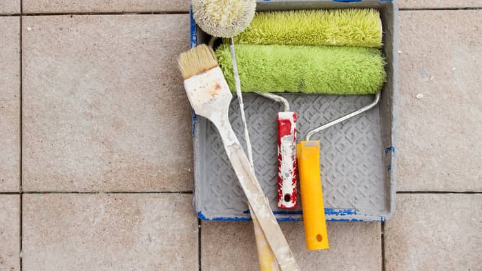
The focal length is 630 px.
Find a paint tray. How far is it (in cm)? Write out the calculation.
Pixel: (340, 143)
Edges: (199, 215), (396, 74)
Span in pixels = √((396 - 199)² + (215 - 74)²) = 242 px
Physical span ≈ 30.3 cm
Depth = focal length × physical span / span in pixels = 630 × 30.3 / 242 = 78.9 cm
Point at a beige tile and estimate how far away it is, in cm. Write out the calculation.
Pixel: (105, 104)
Edges: (88, 16), (122, 189)
Span in pixels = √((122 - 88)² + (189 - 16)²) = 176 px
Physical span ≈ 23.3 cm
Depth = focal length × physical span / span in pixels = 630 × 23.3 / 176 = 83.4 cm
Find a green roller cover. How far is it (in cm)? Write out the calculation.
Pixel: (305, 69)
Edges: (219, 65), (385, 72)
Span in pixels = √((385 - 219)² + (72 - 65)²) = 166 px
Physical span ≈ 19.8 cm
Depth = focal length × physical span / span in pixels = 630 × 19.8 / 166 = 75.1 cm
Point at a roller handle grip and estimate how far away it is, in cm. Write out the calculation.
Pixel: (311, 194)
Edges: (306, 141), (317, 248)
Span in pixels = √((317 - 306)² + (248 - 141)²) = 108 px
Physical span ≈ 12.8 cm
Depth = focal length × physical span / span in pixels = 630 × 12.8 / 108 = 74.7 cm
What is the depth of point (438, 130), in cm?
81.7
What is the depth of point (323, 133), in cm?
79.3
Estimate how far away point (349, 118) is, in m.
0.790
